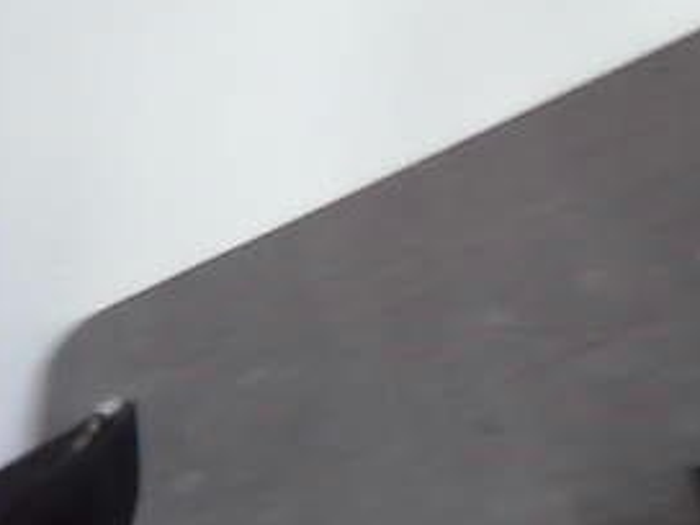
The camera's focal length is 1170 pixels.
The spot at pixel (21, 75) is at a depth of 843 mm.
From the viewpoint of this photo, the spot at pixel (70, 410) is 917 mm away.
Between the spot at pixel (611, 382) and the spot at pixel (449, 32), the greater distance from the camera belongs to the spot at pixel (449, 32).
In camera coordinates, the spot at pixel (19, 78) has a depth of 845 mm.
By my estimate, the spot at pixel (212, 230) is 947 mm from the camera.
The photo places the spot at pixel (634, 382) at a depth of 699 mm.
